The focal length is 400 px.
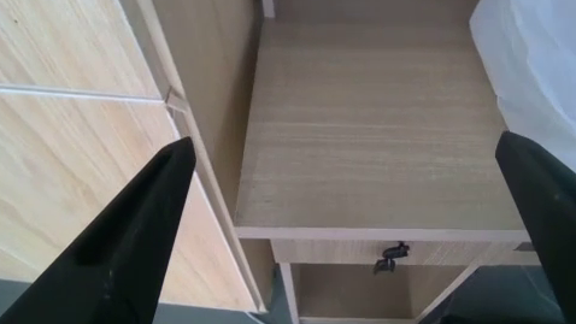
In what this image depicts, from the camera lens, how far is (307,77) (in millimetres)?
502

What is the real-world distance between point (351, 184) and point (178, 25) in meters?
0.220

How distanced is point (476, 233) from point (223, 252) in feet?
1.257

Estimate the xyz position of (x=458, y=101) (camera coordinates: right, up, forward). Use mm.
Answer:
(203, 72, 473)

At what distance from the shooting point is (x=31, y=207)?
57.8 cm

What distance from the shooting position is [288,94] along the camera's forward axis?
486 millimetres

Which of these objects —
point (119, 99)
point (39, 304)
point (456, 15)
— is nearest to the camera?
point (39, 304)

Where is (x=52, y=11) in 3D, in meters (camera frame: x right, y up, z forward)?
(-0.159, 0.102, 0.277)

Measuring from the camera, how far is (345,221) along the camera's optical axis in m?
0.389

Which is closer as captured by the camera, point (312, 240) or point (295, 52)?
point (312, 240)

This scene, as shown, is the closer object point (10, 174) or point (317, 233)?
point (317, 233)

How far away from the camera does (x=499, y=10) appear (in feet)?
1.480

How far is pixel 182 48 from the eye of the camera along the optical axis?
1.131 ft

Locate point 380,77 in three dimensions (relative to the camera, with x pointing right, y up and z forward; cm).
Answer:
(11.4, 10.5, 49.8)

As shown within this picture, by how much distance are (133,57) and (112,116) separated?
86 mm

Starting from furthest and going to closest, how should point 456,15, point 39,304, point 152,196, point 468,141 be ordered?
1. point 456,15
2. point 468,141
3. point 152,196
4. point 39,304

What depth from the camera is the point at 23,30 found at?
0.969 ft

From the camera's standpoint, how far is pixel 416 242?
418 millimetres

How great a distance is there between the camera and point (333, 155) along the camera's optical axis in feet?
1.418

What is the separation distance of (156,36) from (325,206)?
0.708ft

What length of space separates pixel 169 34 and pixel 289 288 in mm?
490

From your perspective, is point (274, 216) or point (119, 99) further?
point (274, 216)

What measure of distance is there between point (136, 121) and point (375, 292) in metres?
0.740
